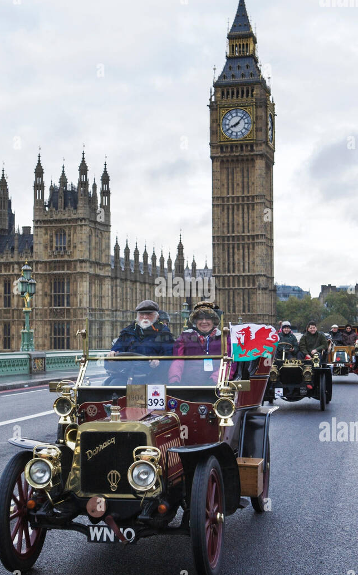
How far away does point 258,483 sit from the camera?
5.89 m

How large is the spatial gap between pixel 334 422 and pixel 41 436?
5330 millimetres

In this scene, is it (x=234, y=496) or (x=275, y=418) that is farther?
(x=275, y=418)

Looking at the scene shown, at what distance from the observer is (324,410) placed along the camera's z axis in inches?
595

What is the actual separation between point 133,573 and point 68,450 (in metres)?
0.97

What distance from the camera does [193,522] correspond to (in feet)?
15.1

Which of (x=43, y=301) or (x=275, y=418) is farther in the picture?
(x=43, y=301)

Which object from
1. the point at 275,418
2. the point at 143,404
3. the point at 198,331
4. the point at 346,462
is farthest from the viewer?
the point at 275,418

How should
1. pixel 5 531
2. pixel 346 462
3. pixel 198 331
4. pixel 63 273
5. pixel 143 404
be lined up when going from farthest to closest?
pixel 63 273, pixel 346 462, pixel 198 331, pixel 143 404, pixel 5 531

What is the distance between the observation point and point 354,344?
25.0m

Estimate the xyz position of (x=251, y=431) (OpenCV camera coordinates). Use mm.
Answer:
(650, 1285, 6496)

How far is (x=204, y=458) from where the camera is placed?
16.6 feet

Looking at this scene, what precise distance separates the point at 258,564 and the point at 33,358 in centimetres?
2474

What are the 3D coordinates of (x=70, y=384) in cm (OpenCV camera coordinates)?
(-88, 79, 591)

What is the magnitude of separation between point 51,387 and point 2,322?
6456 cm

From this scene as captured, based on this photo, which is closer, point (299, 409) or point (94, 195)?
point (299, 409)

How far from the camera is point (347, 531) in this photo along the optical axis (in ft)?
20.1

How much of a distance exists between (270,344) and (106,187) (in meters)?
62.4

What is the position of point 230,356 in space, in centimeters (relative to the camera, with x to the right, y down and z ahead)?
(43, 58, 614)

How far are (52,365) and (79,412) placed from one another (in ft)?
87.9

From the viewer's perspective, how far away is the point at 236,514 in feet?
22.4

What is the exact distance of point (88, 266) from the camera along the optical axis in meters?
66.1

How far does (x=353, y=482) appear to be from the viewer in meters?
8.04
